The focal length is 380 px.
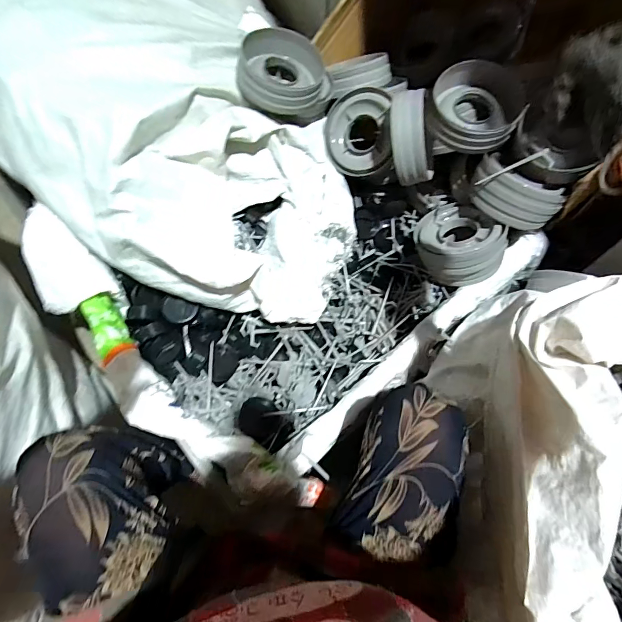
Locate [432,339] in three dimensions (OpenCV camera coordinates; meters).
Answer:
(0.226, 0.053, 0.699)

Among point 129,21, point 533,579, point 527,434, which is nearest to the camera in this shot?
point 533,579

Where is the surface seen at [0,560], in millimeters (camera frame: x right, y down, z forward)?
(-409, 328, 495)

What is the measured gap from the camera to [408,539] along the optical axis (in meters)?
0.390

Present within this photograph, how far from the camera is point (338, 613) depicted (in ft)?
0.871

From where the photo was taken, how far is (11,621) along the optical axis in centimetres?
51.5

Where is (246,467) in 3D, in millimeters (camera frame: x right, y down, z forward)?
(-99, 241, 579)

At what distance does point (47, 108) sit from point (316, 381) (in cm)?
63.1

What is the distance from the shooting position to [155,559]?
0.426 meters

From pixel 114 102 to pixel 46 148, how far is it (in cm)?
14.1

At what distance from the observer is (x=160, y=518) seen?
454 mm

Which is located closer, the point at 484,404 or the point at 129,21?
the point at 484,404

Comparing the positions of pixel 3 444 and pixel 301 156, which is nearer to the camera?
pixel 3 444

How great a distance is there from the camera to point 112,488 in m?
0.416

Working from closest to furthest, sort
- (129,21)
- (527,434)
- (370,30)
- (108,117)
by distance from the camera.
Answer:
(527,434), (108,117), (129,21), (370,30)

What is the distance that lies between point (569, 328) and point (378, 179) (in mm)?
553

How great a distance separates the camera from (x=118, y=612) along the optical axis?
381 mm

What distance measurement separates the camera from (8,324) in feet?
1.975

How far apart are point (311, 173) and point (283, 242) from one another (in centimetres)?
16.3

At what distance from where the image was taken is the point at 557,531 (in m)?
0.395

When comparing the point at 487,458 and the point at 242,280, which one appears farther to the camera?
the point at 242,280

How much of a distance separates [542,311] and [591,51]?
32.0cm

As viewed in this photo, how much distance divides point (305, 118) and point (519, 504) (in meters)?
0.726
